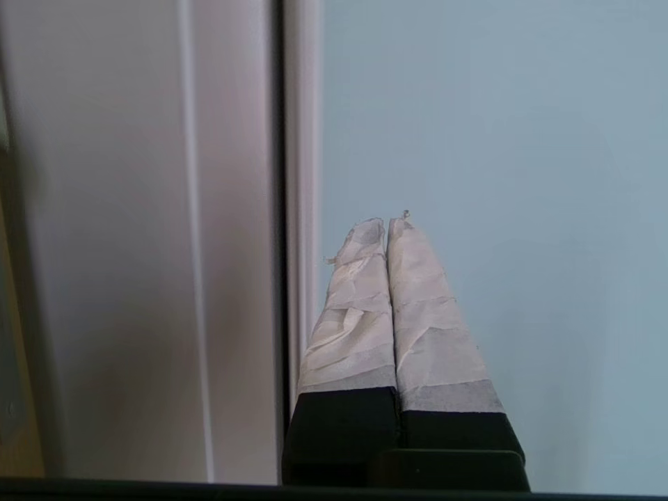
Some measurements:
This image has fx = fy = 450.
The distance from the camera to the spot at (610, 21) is 0.349 m.
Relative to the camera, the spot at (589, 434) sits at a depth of 0.454 m.
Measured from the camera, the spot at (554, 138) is 0.380 m away.
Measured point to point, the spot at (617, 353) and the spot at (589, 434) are 0.095 m apart.
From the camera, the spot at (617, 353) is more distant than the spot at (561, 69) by 0.059 m.
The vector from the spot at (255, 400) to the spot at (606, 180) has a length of 0.351 m.
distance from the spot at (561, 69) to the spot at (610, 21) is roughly 0.046 m
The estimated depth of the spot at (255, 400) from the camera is 0.377 m.
